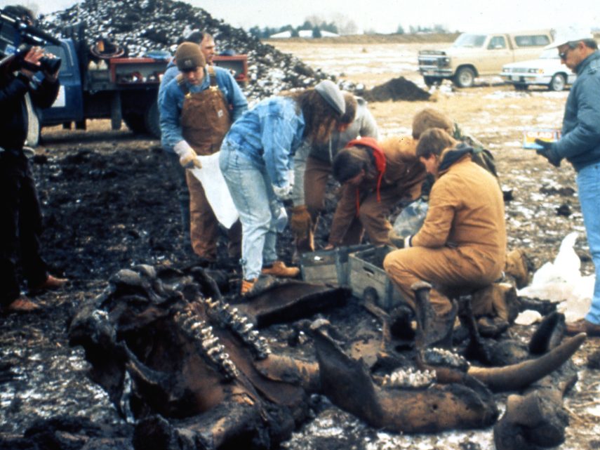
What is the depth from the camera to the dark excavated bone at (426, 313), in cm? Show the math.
Edge pixels: (420, 281), (425, 349)
True span across the line of sight ≈ 38.6 cm
Span in the image = √((425 − 420)² + (349 − 281)²) = 68 px
Focal length ≈ 780 px
Distance = focal length × true span / span in the image = 780 × 38.6 / 68 = 442.8 cm
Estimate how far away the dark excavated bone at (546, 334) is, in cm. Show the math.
Edge pixels: (561, 313), (534, 356)
True span across the line of sight ≈ 29.5 cm
Span in the image = √((561 − 534)² + (356 − 313)²) = 51 px
Distance = focal length × true span / span in the image = 780 × 29.5 / 51 = 451.2 cm
